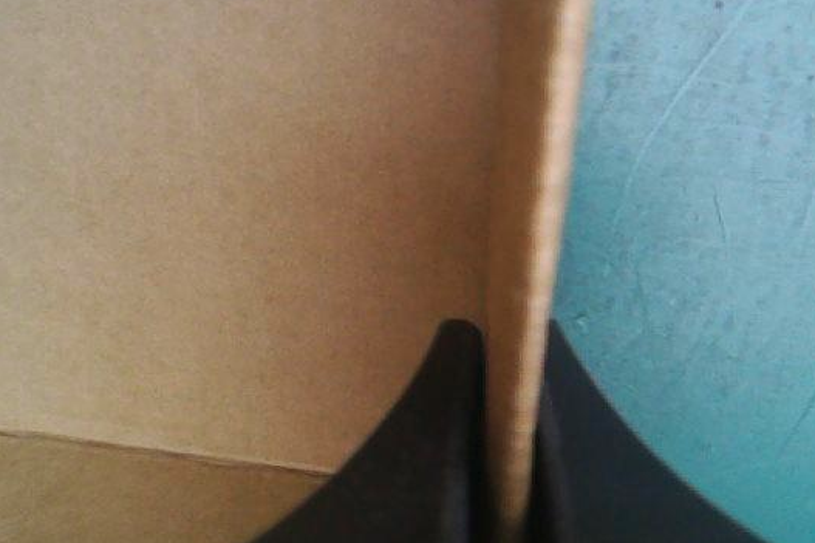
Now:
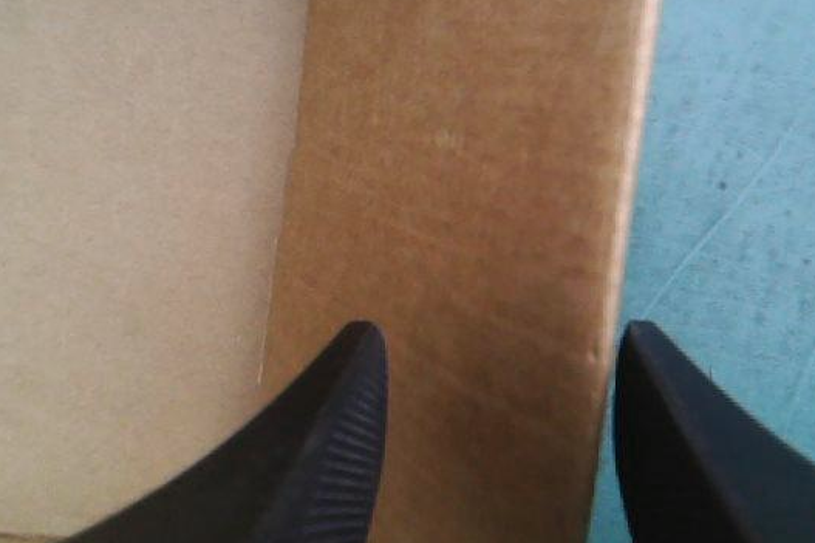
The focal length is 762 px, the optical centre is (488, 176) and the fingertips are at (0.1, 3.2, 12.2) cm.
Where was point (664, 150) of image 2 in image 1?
out of view
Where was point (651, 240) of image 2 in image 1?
[647, 69]
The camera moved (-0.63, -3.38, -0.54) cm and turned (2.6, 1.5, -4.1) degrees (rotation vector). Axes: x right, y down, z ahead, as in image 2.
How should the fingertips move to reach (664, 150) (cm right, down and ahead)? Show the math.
Same point in image 1: out of view, so can't triangulate
Estimated depth: about 20.8 cm
Right of the camera = (x - centre x) * depth / focal length = (664 - 488) * 20.8 / 762 = 4.8 cm
Down from the camera = (y - centre y) * depth / focal length = (150 - 176) * 20.8 / 762 = -0.7 cm
From the fingertips = (right, down, depth) - fingertips = (4.8, -0.7, 20.8) - (0.1, 3.2, 12.2) = (4.7, -3.9, 8.6) cm
Between the fingers? no
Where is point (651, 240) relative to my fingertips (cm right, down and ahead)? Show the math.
Same point in image 1: (647, 69)
Lens distortion: small
With the camera's turn undone = (647, 69) rotated by (-2.6, -1.5, 4.1) degrees = (631, 115)
Disparity in y = 115 - 240 = -125 px
Pixels from centre = 115 - 176 = -61 px
Depth = (focal length * move down - pixels from centre * move ahead) / disparity = (762 * (-3.38) - (-61) * (-0.54)) / (-125) = (-2575.56 - 32.94) / (-125) = -2608.5 / (-125) = 20.9 cm
Right of the camera = (x - centre x) * depth / focal length = (651 - 488) * 20.9 / 762 = 4.5 cm
Down from the camera = (y - centre y) * depth / focal length = (240 - 176) * 20.9 / 762 = 1.8 cm
From the fingertips = (right, down, depth) - fingertips = (4.5, 1.8, 20.9) - (0.1, 3.2, 12.2) = (4.4, -1.4, 8.7) cm
Between the fingers? no
